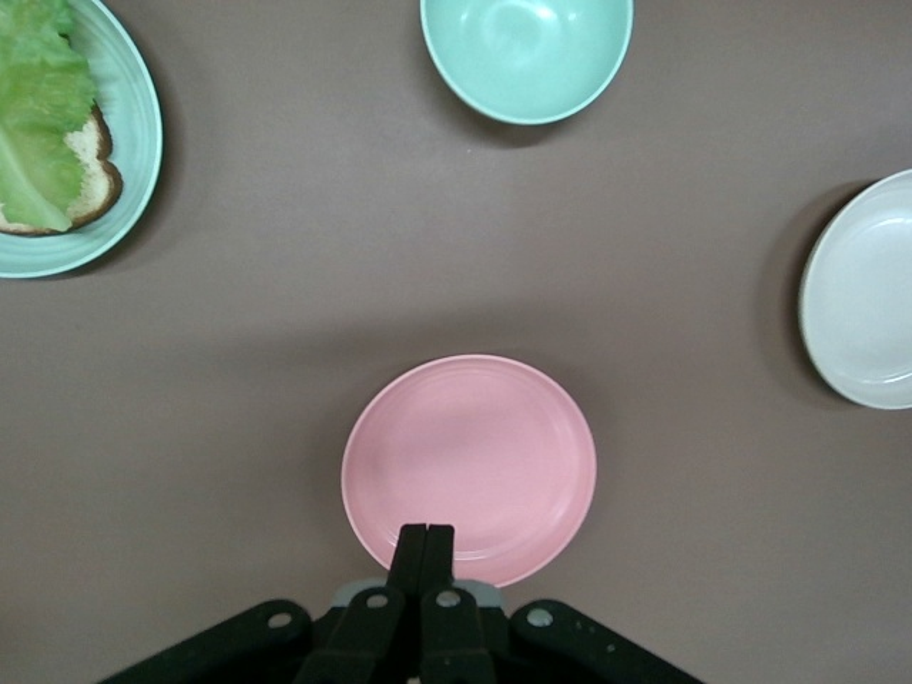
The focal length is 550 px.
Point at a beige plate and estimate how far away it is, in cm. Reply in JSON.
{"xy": [861, 294], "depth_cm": 45.7}
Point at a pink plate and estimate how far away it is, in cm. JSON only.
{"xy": [470, 468], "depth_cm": 44.7}
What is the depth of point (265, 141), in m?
0.384
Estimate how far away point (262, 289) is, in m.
0.404
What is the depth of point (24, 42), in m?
0.326
